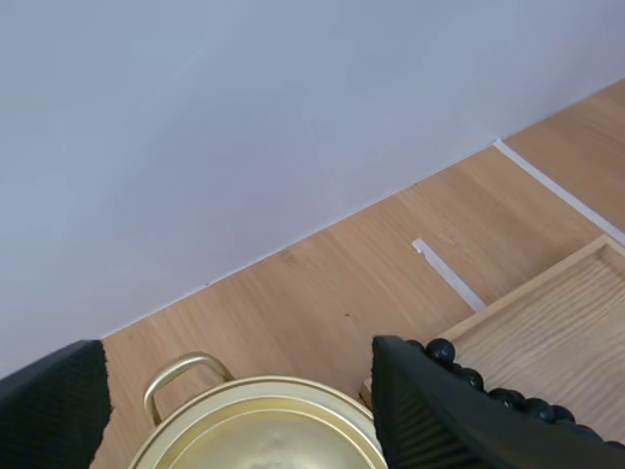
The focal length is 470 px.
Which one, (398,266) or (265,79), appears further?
(398,266)

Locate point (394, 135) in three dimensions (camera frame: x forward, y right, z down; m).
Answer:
(0.416, 0.072, -0.087)

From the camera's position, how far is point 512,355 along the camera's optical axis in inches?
14.45

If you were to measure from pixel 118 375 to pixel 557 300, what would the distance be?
0.37 meters

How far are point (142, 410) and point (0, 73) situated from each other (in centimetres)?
25.0

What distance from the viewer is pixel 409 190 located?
19.17 inches

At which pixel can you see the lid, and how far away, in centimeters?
[261, 468], 25.4 centimeters

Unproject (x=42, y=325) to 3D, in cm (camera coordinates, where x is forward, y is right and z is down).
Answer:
(33.2, -19.9, 6.7)

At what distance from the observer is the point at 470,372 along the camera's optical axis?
1.050 ft

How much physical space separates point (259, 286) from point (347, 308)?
81 mm

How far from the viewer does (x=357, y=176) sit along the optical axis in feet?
1.40

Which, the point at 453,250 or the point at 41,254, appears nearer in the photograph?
the point at 41,254

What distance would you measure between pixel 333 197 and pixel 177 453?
25.2 centimetres

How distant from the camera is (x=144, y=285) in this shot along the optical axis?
36.7 centimetres

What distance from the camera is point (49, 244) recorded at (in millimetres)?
286

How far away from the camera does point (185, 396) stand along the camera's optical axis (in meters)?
0.35

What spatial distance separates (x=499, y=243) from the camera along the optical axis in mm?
445

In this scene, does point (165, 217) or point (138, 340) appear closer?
point (165, 217)
